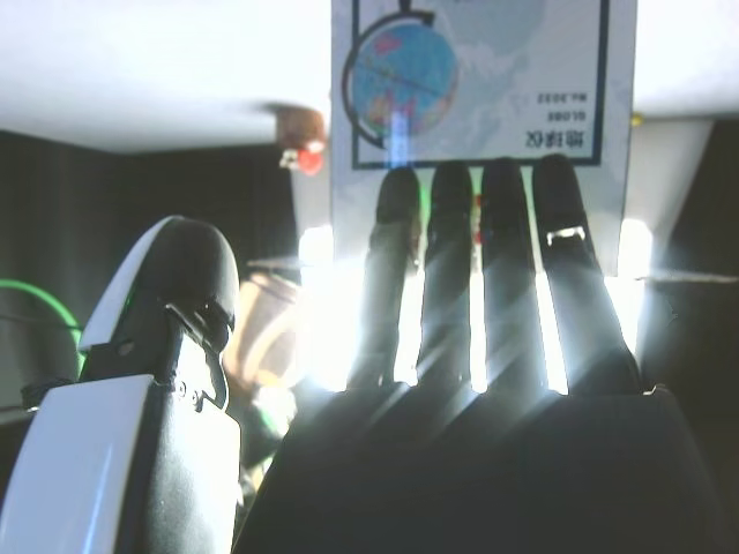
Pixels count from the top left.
Prompt: How far does the camera sit from point [606, 70]?
(A) 1.6 inches
(B) 3.2 inches
(C) 6.3 inches
(D) 12.4 inches
Response: C

Prompt: the depth at point [599, 99]?
(A) 3.5 inches
(B) 6.4 inches
(C) 11.7 inches
(D) 1.9 inches
Response: B

Prompt: Camera distance of point [336, 260]?
(A) 16.2 inches
(B) 7.5 inches
Response: B

Prompt: Distance between point [599, 99] and point [606, 70] please
Response: 0.5 inches

Prompt: Taking 4.7 inches as the threshold, is point [475, 117] beyond it from the camera?
(A) Yes
(B) No
Response: A

